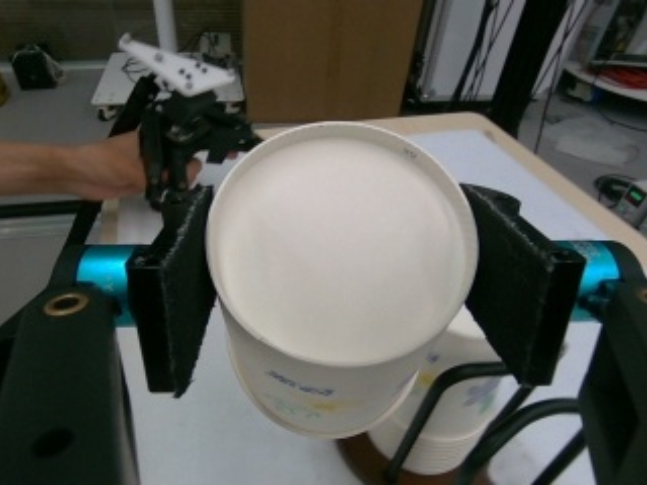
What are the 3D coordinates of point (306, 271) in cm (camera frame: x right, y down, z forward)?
(-0.4, 0.6, 9.3)

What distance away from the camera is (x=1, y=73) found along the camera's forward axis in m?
2.214

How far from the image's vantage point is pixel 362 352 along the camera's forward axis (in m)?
0.085

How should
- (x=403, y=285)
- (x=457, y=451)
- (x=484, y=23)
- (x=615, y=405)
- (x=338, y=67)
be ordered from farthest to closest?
(x=338, y=67), (x=484, y=23), (x=457, y=451), (x=403, y=285), (x=615, y=405)

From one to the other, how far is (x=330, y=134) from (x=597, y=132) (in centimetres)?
280.9

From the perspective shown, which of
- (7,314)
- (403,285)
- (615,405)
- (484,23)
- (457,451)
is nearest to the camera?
(615,405)

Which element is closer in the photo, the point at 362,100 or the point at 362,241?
the point at 362,241

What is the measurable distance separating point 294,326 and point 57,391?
0.145ft

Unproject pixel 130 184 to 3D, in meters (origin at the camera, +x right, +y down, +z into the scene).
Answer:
(-0.178, -0.053, 0.395)

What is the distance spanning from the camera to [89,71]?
2.540 m

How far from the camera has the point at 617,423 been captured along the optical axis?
0.230ft

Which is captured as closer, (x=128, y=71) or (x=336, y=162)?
(x=336, y=162)

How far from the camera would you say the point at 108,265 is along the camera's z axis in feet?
0.263

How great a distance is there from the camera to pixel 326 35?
6.805 feet

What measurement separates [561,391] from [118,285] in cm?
34.2

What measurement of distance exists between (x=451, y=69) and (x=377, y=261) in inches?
98.86

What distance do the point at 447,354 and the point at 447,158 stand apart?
0.440 meters

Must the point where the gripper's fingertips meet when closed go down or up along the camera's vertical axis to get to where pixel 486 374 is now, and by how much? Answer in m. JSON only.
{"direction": "down", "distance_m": 0.047}

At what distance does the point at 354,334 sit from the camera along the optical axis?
8.7 centimetres

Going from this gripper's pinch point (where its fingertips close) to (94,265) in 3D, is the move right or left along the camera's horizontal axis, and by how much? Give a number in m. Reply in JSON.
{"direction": "left", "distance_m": 0.046}

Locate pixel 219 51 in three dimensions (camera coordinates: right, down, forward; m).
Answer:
(-0.588, -1.077, 2.439)

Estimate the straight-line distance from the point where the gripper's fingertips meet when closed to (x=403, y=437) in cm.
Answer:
15.8

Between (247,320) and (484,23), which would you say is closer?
(247,320)

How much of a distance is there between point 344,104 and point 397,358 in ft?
7.814

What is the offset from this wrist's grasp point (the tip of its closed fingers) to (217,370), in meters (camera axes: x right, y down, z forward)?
(-0.082, 0.087, 0.210)

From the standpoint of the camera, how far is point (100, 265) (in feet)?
0.263

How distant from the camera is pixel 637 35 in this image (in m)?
2.821
